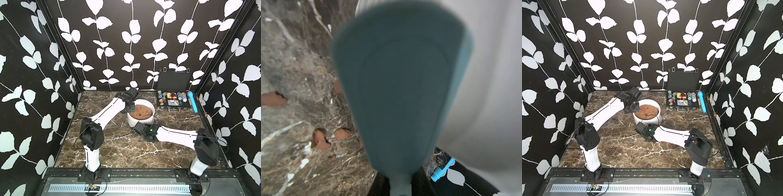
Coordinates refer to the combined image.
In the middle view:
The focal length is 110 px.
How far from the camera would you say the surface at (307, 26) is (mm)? 119 mm
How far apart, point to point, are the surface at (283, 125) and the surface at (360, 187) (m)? 0.181 m
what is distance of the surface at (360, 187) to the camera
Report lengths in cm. 22.6 cm
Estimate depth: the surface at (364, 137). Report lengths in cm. 8.6 cm
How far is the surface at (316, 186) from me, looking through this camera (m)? 0.171 m
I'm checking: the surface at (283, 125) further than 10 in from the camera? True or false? false
